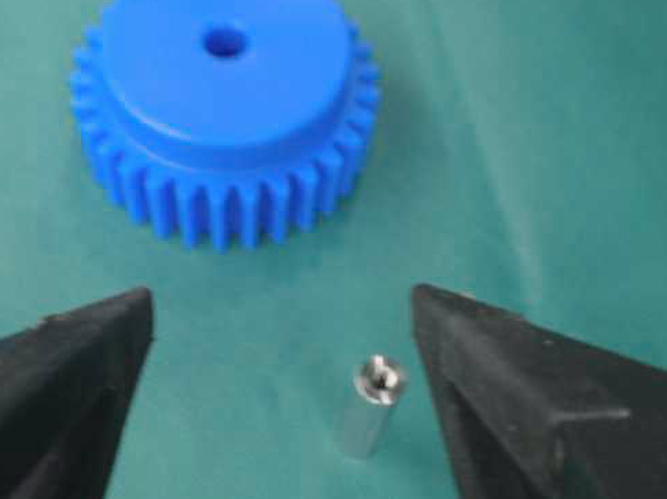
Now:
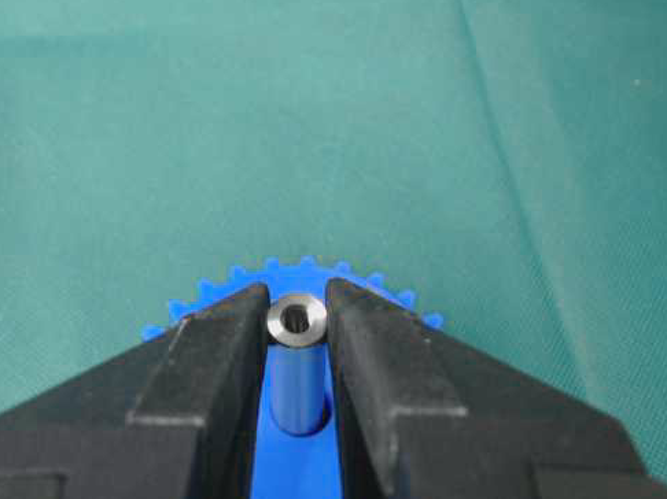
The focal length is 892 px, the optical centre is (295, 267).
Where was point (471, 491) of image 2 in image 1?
on the gripper
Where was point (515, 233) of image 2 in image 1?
[395, 18]
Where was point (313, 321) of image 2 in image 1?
moved
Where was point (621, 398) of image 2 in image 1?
[471, 128]
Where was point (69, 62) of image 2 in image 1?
out of view
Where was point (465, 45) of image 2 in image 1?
out of view
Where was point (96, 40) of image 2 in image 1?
out of view
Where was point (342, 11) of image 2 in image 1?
out of view
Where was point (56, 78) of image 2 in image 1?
out of view
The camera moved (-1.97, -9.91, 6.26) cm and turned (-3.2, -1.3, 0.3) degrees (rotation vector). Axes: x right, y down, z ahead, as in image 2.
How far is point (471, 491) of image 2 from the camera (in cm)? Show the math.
In image 1: it moves with the camera, so can't triangulate
Depth ≈ 7.7 cm
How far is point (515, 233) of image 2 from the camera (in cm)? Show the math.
In image 1: (395, 18)
Lens distortion: small
Corrected for the turn = (395, 18) rotated by (3.2, 1.3, -0.3) degrees = (416, -38)
Parallax in y = -38 - 233 = -271 px
Pixels from centre = -38 - 267 = -305 px
Depth = (focal length × move down - pixels from centre × move ahead) / parallax = (892 × (-9.91) - (-305) × 6.26) / (-271) = (-8839.72 - (-1909.3)) / (-271) = -6930.42 / (-271) = 25.6 cm
